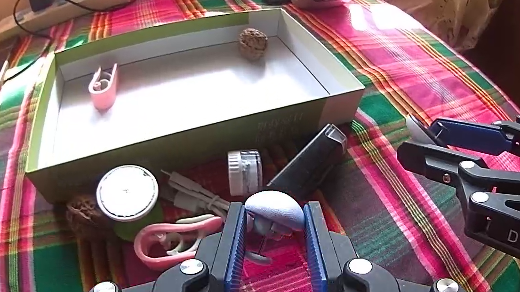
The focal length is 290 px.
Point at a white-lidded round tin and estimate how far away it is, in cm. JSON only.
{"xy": [128, 193], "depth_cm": 13.4}
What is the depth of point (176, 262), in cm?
12.9
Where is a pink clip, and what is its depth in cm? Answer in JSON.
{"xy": [103, 87], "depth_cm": 22.0}
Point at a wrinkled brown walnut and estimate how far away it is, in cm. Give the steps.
Position in the image: (253, 43)
Edges: (245, 59), (257, 30)
Apparent size = sqrt((257 - 245)**2 + (59 - 30)**2) = 31 px
Actual size ~ 3.0 cm
Distance from the camera = focal length * actual size / apparent size = 290 * 3.0 / 31 = 28.1 cm
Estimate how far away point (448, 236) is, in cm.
16.6
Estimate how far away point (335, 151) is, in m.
0.180
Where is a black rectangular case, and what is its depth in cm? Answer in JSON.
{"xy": [311, 163], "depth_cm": 16.8}
